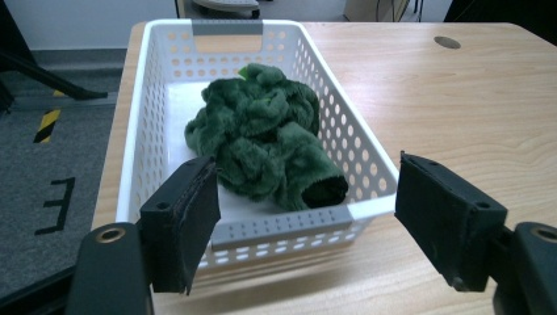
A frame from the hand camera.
What's the distance from my viewpoint to the point at [319, 155]? Answer in centimeters. Roughly is fine. Tell me briefly. Around 22 cm.
depth from camera for the crumpled dark green plush cloth seen at [266, 143]
Answer in centimeters. Roughly is fine. Tell me briefly. 22 cm or so.
Tell me how much more distant the point at [378, 38] is than the white perforated basket seen at [150, 104]. Answer in centimeters. Roughly is fine. Tell me briefly. Just about 26 cm.
Checking: how far is the point at [13, 169] from my camera right now? Answer in centimeters. Roughly is fine. Tell me briefly. 94 cm.
How far is the point at [126, 75] from where the picture was taken? Answer in centimeters. Roughly is fine. Tell me briefly. I'd estimate 36 cm.
I'd like the distance from the camera to the point at [180, 229]. Answer in centimeters. Roughly is fine. Tell me briefly. Looks like 7 cm.
Tell me the distance from the viewpoint to the point at [201, 103]. Answer in centimeters. Roughly is fine. Tell me briefly. The camera is 33 cm from the point at [201, 103].
